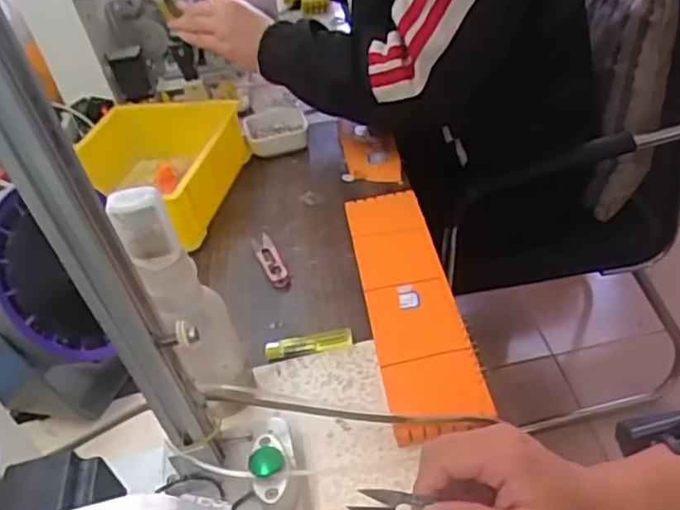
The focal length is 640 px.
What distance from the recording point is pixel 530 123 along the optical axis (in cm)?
93.6

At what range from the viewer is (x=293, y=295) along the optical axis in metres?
0.661

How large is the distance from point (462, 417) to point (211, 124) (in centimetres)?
54.0

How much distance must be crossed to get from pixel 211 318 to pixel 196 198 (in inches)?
9.96

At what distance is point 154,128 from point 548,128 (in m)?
0.543

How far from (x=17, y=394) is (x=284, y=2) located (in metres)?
0.850

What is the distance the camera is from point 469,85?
805 millimetres

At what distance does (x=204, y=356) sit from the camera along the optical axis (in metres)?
0.506

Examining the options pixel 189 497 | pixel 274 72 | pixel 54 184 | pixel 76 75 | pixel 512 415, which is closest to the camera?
pixel 54 184

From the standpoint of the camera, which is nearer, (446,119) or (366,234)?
(366,234)

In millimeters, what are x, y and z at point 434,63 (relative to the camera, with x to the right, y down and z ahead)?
(108, -205, 734)

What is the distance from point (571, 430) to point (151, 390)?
3.372 ft

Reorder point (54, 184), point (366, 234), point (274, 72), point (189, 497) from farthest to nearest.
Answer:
point (274, 72)
point (366, 234)
point (189, 497)
point (54, 184)

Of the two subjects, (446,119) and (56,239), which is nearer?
(56,239)

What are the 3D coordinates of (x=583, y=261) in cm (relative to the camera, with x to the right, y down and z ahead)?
(41.2, 1.1, 105.2)

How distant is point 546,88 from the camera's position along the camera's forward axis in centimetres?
90.8

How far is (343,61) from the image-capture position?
751 mm

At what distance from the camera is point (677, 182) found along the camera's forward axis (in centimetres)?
99.7

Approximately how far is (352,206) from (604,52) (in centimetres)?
47.8

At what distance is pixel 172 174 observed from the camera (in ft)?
2.763

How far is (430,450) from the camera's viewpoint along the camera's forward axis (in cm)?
38.3

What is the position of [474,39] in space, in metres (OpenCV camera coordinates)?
(0.153, -0.233, 0.740)

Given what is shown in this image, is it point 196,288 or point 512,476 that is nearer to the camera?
point 512,476
